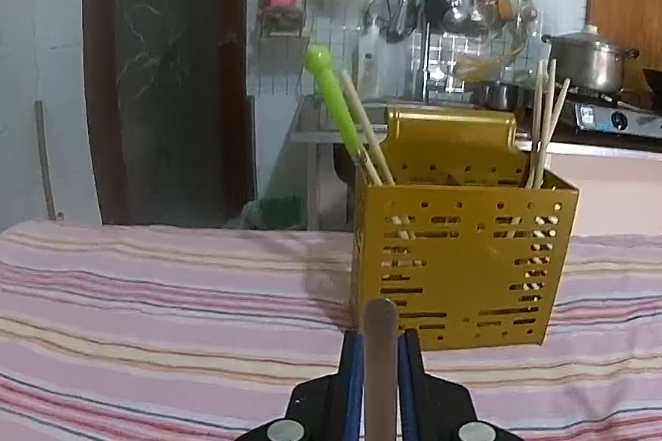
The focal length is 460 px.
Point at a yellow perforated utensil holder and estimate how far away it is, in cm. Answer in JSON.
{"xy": [463, 246], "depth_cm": 30.8}
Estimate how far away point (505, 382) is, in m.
0.30
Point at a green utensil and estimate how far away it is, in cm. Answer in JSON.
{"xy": [319, 61], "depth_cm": 28.6}
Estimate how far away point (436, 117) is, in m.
0.35
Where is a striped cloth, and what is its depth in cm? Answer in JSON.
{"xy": [78, 351], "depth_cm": 28.9}
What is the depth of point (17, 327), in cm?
29.3
